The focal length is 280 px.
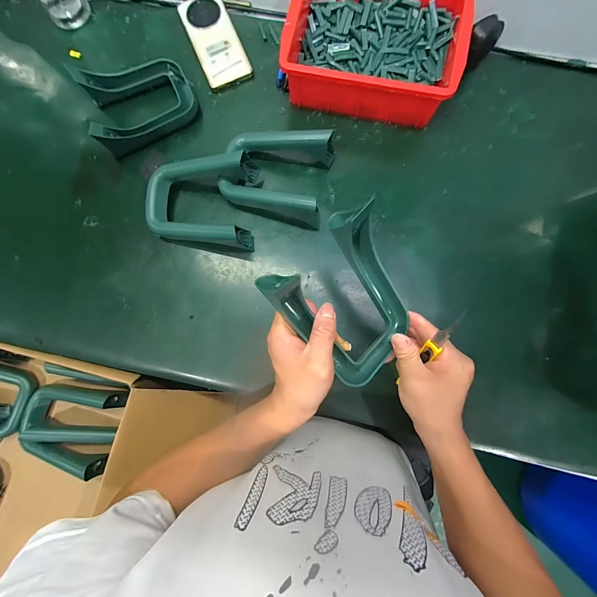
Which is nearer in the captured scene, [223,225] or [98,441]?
[223,225]

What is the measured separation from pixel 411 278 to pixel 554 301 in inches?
8.29

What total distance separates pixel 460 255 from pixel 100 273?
54.4cm

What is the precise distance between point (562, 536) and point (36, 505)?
132.5 centimetres

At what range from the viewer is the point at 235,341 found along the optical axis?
41.2 centimetres

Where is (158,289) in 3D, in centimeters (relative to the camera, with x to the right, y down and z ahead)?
(-21.1, -1.4, 41.8)

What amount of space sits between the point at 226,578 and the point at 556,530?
1183mm

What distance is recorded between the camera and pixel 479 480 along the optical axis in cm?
26.9

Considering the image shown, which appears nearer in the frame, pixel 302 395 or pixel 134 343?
pixel 302 395

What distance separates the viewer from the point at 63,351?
0.42 metres

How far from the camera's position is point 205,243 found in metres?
0.42

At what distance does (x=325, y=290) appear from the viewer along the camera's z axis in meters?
0.41

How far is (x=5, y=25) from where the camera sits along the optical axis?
0.50m

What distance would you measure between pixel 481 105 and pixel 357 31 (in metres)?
0.23

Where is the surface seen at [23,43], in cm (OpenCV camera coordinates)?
(-50.1, -46.5, 50.6)

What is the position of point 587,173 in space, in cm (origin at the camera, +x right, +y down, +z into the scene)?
(43.9, -19.0, 42.2)

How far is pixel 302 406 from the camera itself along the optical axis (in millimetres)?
255

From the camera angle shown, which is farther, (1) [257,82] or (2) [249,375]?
(1) [257,82]

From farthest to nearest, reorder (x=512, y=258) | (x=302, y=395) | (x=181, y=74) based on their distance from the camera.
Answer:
1. (x=181, y=74)
2. (x=512, y=258)
3. (x=302, y=395)

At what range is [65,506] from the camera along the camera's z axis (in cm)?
50.4

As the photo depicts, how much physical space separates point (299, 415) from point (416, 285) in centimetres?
26.1

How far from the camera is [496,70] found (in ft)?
1.45

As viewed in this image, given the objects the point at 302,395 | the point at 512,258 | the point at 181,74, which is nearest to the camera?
the point at 302,395
